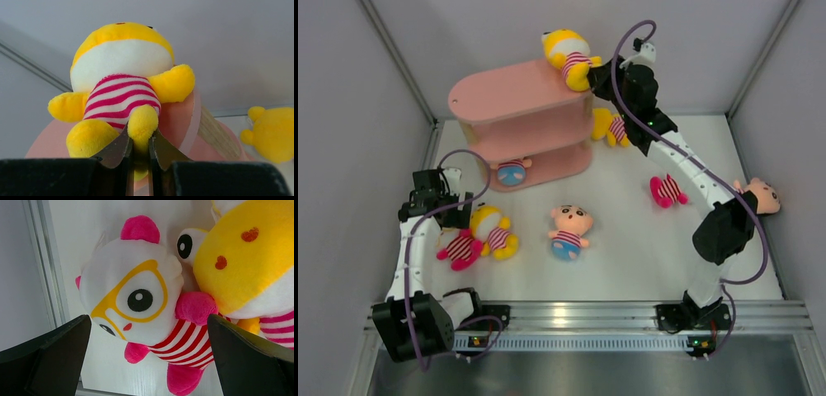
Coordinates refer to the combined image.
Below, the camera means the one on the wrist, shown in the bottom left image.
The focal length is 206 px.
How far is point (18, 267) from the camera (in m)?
0.306
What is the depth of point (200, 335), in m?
0.201
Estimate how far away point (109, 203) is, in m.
0.240
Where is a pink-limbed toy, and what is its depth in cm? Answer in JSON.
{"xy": [133, 293], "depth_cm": 17.3}
